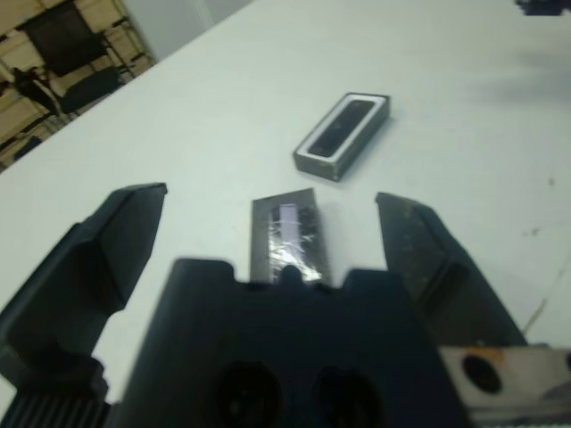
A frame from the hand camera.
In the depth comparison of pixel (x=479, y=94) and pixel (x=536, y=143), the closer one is pixel (x=536, y=143).
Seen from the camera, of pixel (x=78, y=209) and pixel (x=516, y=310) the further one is pixel (x=78, y=209).
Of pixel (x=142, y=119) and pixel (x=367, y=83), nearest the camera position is pixel (x=367, y=83).
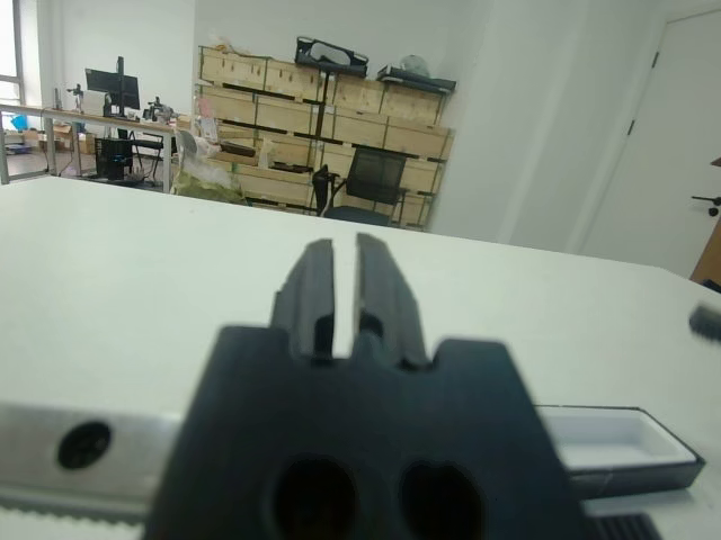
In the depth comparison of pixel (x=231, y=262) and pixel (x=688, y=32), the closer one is pixel (x=231, y=262).
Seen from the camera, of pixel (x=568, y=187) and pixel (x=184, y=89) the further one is pixel (x=184, y=89).
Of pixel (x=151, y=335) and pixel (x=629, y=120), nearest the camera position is pixel (x=151, y=335).
